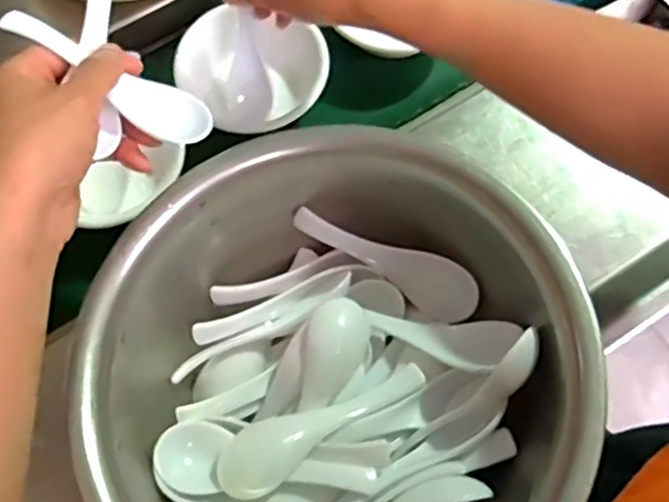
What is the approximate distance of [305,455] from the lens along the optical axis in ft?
1.143

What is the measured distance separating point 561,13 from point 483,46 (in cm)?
4.2

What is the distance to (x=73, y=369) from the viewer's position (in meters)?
0.332

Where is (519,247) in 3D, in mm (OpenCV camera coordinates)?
(96, -3, 346)

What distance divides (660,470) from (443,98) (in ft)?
1.026

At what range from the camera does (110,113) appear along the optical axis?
35.7cm

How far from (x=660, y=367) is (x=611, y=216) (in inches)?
39.98

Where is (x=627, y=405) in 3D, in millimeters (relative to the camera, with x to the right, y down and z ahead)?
(586, 304, 1365)

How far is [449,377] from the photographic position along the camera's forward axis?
0.372m

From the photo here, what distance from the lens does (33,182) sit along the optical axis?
28.8 cm

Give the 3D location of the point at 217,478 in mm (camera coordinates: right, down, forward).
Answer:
(-60, 116, 351)

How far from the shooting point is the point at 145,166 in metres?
0.358

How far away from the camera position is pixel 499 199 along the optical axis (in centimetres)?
34.8

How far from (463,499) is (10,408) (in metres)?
0.214

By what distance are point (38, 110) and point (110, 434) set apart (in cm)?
15.9

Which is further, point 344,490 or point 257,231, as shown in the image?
point 257,231

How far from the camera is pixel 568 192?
45.7 cm

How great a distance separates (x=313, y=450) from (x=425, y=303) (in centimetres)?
11.2

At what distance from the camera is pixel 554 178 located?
45.7cm
